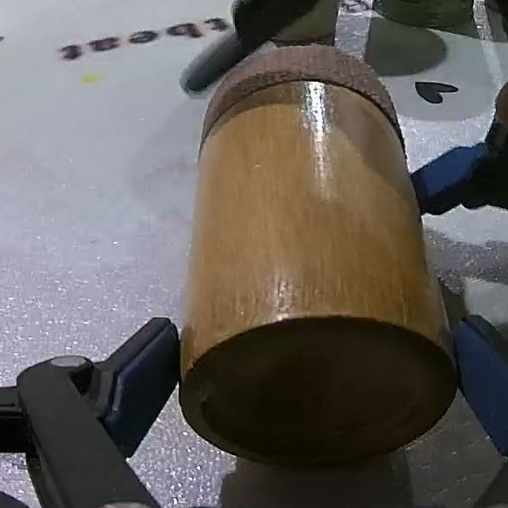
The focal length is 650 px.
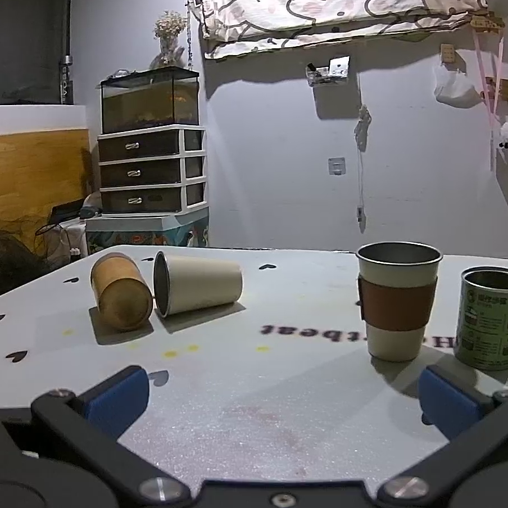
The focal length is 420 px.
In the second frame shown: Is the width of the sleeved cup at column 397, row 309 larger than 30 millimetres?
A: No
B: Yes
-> B: Yes
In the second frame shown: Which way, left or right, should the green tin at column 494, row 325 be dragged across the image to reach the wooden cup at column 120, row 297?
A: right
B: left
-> B: left
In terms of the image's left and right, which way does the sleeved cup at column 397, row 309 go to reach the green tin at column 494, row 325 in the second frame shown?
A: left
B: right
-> B: right
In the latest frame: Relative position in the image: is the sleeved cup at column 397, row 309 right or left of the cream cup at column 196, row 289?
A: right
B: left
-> A: right
